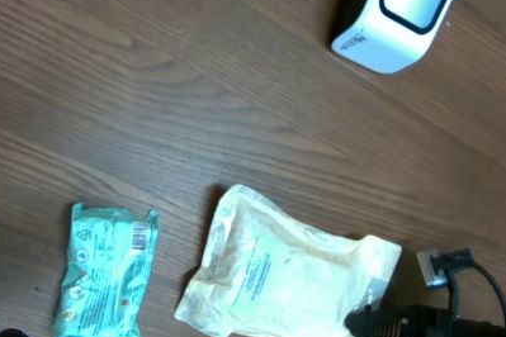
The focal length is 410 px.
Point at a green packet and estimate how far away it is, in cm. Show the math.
Position in the image: (110, 251)
Endpoints: (66, 271), (146, 284)
Span in pixels = √((146 − 66)² + (284 − 271)²) = 81 px
Real span ≈ 6.8 cm
Depth = focal length × real span / span in pixels = 410 × 6.8 / 81 = 34.4 cm
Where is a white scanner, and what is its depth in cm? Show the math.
Position in the image: (392, 10)
Endpoints: (336, 27), (439, 27)
Span in pixels = 439 − 336 = 103 px
Real span ≈ 10.2 cm
Depth = focal length × real span / span in pixels = 410 × 10.2 / 103 = 40.6 cm
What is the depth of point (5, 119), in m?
0.339
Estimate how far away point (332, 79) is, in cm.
45.3
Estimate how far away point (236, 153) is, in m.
0.417
